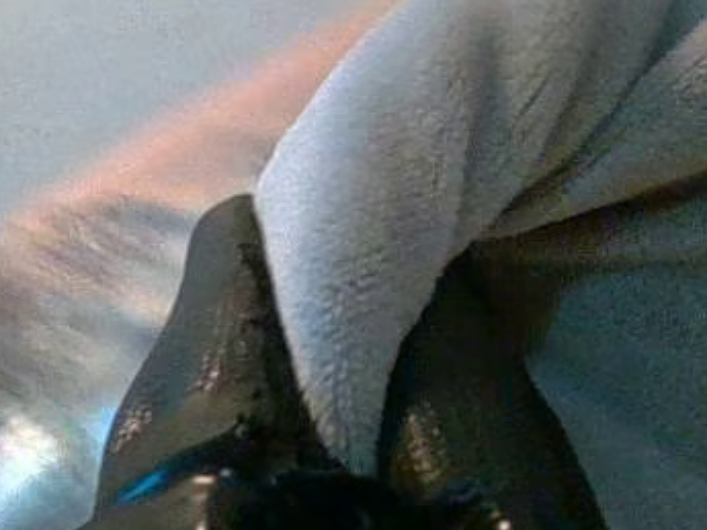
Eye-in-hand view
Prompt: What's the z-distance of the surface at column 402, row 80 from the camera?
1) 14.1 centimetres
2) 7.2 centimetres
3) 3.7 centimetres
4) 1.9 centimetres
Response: 2)

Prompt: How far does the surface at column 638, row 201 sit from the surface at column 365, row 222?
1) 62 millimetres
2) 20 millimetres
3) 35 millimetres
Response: 3)

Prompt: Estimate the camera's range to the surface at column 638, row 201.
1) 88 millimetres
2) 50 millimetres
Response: 1)

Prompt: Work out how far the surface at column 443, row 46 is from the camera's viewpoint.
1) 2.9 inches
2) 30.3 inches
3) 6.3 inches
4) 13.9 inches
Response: 1)

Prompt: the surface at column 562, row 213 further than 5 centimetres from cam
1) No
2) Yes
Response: 2)

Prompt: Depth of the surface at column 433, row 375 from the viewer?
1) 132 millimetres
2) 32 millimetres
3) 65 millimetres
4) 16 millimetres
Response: 3)

